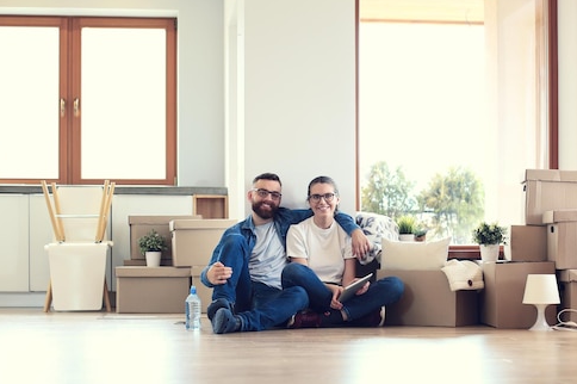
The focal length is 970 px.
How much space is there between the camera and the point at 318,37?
5746 millimetres

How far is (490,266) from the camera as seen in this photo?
17.1ft

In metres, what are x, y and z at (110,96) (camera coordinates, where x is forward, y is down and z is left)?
(8.02, -0.79, 1.47)

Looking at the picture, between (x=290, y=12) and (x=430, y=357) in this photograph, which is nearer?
(x=430, y=357)

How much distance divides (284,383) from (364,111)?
3192 millimetres

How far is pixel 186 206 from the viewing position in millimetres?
7133

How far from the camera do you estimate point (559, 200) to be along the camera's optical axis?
543 cm

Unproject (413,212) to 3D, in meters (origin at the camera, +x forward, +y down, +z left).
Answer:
(6.07, 0.13, -0.78)

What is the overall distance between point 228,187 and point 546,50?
2594mm

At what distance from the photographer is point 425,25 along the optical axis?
6.17 meters

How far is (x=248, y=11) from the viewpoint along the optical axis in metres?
5.70

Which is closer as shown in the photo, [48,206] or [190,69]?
[48,206]

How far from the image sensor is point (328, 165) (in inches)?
224

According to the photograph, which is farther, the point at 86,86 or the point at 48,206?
the point at 86,86

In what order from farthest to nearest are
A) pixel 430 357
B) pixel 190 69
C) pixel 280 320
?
pixel 190 69 > pixel 280 320 > pixel 430 357

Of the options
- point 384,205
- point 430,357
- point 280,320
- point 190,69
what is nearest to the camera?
point 430,357

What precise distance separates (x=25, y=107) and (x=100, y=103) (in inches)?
23.6

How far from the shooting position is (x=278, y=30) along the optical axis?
18.8 ft

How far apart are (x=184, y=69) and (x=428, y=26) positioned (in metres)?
2.49

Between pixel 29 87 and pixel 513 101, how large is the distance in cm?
395

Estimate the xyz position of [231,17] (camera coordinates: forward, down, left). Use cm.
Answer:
(717, -129, 42)

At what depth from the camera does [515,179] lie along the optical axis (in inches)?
242

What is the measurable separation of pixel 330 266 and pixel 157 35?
11.7 ft
